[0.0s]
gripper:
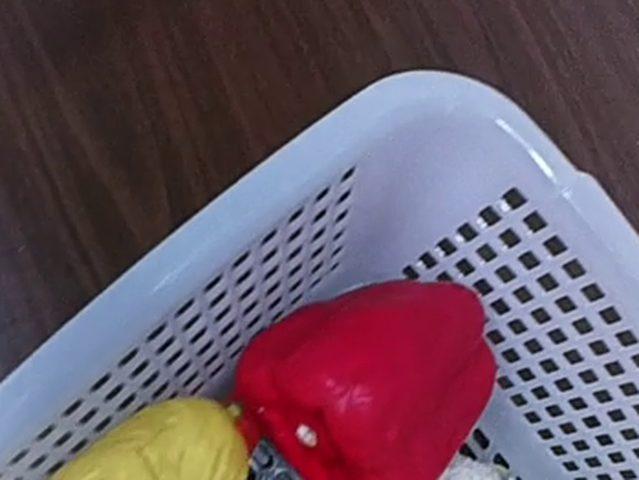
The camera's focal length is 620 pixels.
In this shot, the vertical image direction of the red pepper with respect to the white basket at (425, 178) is down.
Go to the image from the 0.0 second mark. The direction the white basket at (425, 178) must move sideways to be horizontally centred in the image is left.
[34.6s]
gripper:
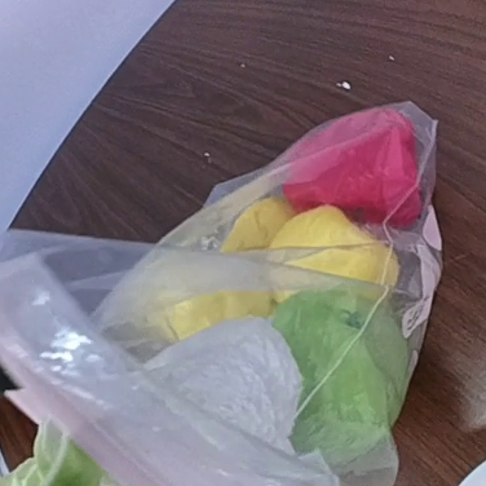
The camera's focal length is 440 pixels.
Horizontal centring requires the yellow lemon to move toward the left.
